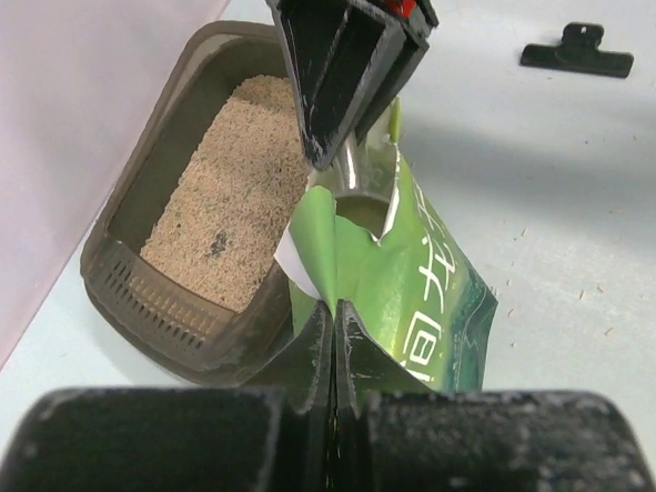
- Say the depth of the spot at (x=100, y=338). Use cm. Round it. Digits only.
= 53
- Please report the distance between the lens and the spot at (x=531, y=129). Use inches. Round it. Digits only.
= 17
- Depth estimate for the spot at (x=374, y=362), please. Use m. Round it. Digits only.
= 0.09
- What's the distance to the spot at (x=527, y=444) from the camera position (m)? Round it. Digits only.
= 0.03
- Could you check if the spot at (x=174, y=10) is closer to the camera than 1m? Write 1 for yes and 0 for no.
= 1
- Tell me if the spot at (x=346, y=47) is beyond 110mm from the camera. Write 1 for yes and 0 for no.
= 1
